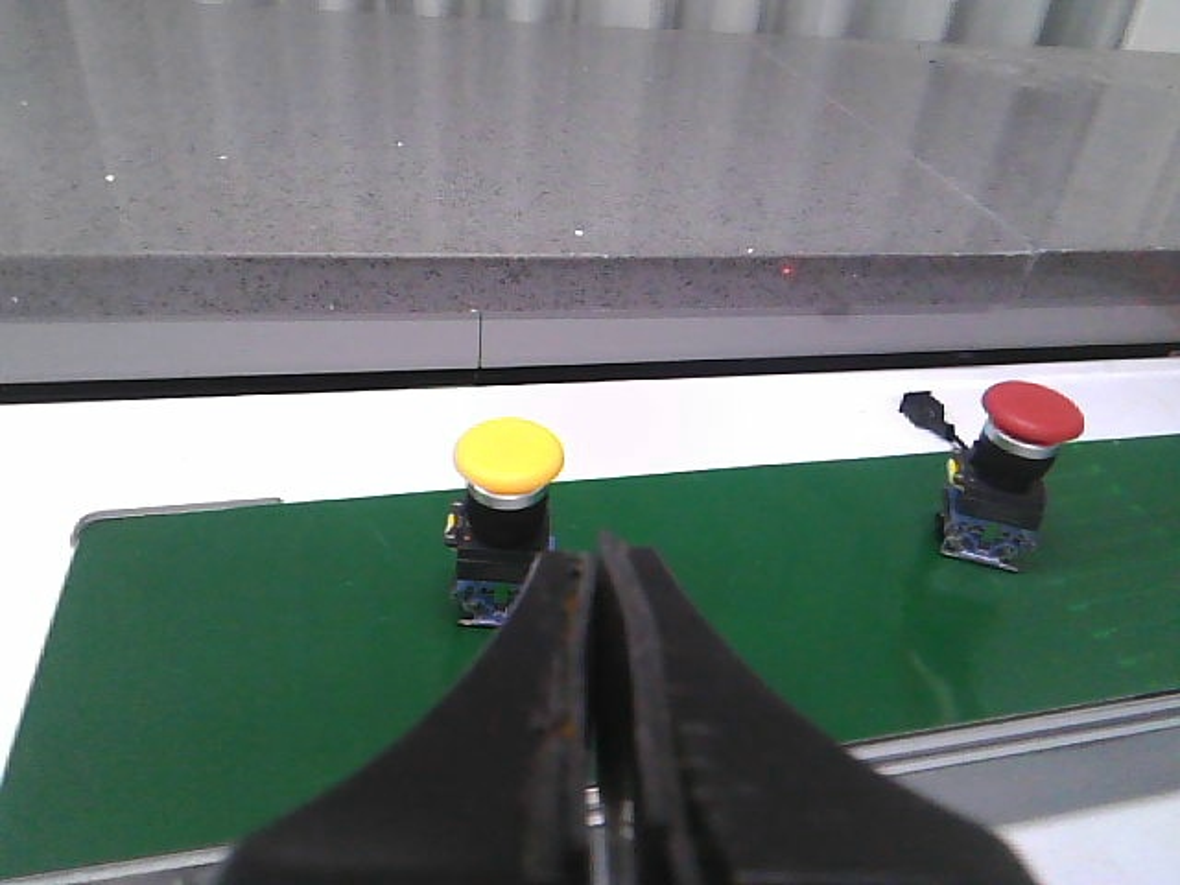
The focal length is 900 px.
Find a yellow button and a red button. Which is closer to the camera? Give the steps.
Yellow button: pixel (509, 456), depth ≈ 30.4 cm
Red button: pixel (1029, 413), depth ≈ 36.1 cm
Comparison: 30.4 < 36.1
Closer: yellow button
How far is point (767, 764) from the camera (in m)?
0.069
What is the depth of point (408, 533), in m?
0.376
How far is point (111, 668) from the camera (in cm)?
31.0
